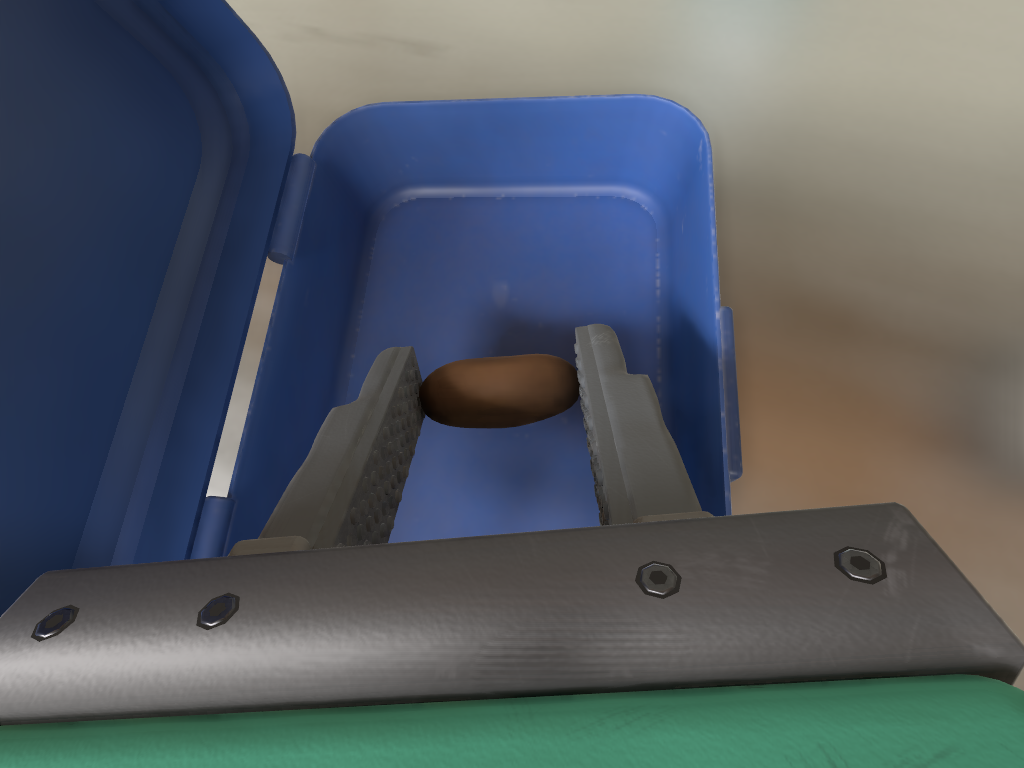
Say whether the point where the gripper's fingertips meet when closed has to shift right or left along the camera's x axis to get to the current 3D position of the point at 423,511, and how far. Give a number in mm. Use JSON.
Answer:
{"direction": "left", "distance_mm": 26}

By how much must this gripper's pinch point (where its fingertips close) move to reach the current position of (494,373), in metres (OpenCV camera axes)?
(-0.001, 0.002, -0.014)

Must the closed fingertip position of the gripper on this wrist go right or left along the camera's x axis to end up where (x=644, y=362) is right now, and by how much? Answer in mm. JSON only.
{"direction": "right", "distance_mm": 51}

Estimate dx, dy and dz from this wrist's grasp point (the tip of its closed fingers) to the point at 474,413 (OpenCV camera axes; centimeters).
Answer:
(-0.6, 1.3, -1.2)

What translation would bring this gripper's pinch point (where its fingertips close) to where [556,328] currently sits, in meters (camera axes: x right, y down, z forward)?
(0.021, -0.016, 0.047)

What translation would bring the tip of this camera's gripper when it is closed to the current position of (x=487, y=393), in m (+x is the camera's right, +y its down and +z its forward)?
(-0.002, 0.007, -0.014)

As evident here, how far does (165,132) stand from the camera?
17.0cm

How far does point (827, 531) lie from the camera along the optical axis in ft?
0.196

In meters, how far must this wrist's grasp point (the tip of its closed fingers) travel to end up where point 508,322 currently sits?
0.053

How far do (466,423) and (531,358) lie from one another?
25mm

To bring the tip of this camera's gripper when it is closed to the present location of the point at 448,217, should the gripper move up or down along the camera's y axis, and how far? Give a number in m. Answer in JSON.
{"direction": "up", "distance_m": 0.064}

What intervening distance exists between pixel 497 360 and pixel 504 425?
1.8cm

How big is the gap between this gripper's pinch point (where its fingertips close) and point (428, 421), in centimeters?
5.1

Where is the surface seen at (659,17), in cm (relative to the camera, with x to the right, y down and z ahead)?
(6.9, -17.1, 24.9)

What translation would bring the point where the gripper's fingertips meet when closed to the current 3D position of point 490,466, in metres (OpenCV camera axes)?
(-0.004, 0.034, 0.032)

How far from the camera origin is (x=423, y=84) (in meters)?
0.252

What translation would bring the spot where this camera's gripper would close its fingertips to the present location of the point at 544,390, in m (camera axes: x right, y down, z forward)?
(0.012, 0.007, -0.013)

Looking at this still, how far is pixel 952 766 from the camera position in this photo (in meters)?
0.039

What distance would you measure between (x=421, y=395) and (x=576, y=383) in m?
0.042

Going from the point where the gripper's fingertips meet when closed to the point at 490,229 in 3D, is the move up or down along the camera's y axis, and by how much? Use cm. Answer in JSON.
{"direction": "up", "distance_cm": 5.8}
